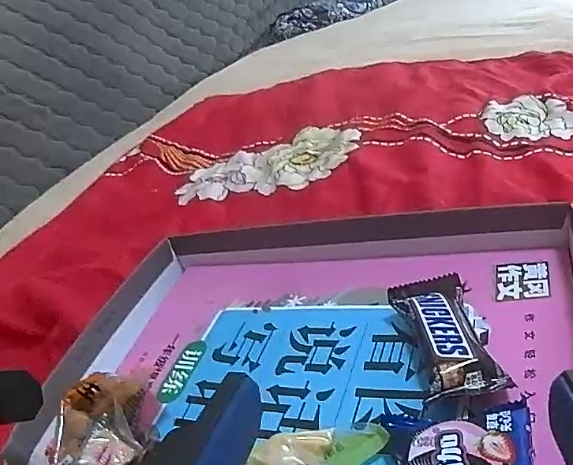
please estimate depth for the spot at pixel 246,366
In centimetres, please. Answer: 27 centimetres or so.
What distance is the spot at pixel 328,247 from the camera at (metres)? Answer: About 0.33 metres from the camera.
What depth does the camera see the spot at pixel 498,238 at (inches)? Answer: Looks like 11 inches.
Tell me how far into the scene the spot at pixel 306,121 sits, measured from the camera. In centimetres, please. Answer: 56 centimetres, roughly.
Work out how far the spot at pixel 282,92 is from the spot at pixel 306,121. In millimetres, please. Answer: They're about 134 millimetres apart.
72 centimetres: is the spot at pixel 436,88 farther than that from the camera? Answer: no
